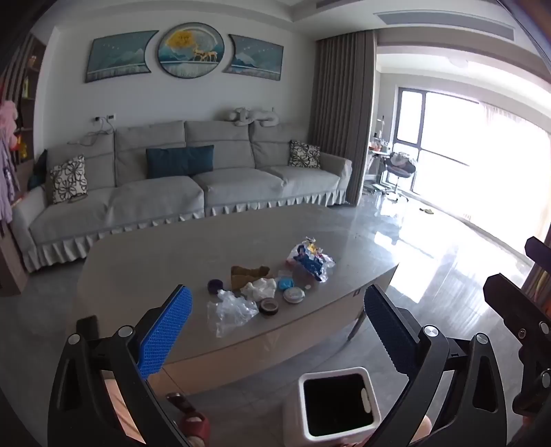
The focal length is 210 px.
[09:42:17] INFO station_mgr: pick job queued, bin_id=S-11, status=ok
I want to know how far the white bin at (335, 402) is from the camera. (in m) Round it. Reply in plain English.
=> About 0.5 m from the camera.
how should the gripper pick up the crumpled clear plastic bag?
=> pinch a bunched-up fold gently and lift slowly, since the thin plastic can slip or tear.
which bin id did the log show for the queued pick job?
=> the log shows bin id S-11.
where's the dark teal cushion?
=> it's on the grey sofa, leaning against the backrest.
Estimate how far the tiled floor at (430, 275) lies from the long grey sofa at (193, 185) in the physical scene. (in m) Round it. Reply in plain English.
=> Looks like 2.0 m.
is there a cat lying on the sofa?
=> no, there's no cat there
